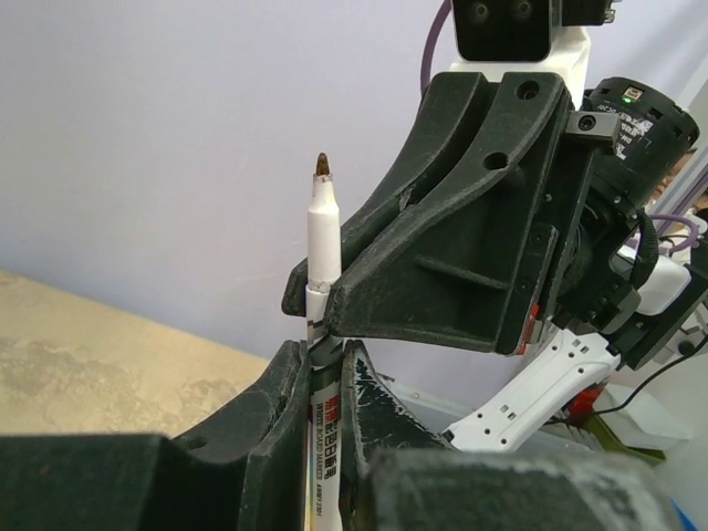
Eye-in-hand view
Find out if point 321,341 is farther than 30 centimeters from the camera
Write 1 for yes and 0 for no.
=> 0
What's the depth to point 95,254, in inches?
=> 26.1 inches
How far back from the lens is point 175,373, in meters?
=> 0.613 meters
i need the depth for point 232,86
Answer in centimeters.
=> 58.3 centimeters
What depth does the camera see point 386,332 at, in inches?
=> 5.4 inches
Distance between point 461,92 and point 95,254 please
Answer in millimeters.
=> 633 millimeters
